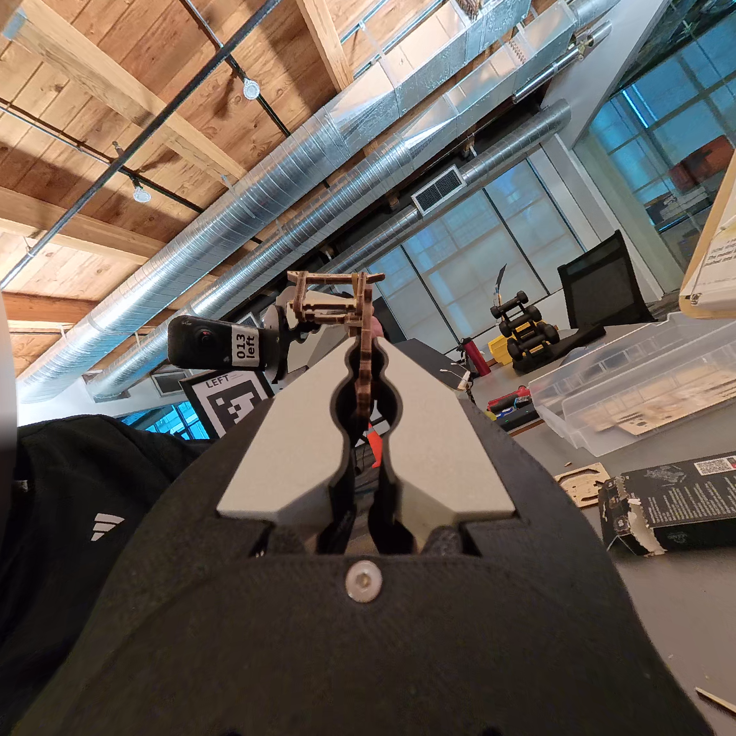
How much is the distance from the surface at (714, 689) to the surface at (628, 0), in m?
About 4.65m
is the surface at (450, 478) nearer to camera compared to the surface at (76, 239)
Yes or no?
Yes
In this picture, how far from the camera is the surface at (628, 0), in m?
About 2.66m
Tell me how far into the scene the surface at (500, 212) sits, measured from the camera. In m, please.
About 4.91m
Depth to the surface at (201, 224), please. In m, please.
About 2.87m
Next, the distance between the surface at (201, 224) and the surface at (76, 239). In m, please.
About 0.94m
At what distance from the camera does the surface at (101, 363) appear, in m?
About 4.53m
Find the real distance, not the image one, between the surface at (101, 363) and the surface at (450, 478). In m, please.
About 5.95m
